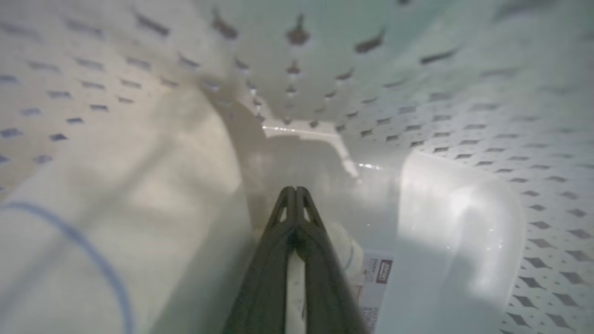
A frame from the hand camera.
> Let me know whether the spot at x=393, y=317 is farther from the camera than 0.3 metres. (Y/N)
N
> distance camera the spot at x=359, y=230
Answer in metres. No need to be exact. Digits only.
0.13
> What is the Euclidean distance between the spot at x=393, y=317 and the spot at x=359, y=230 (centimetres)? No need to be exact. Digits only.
6
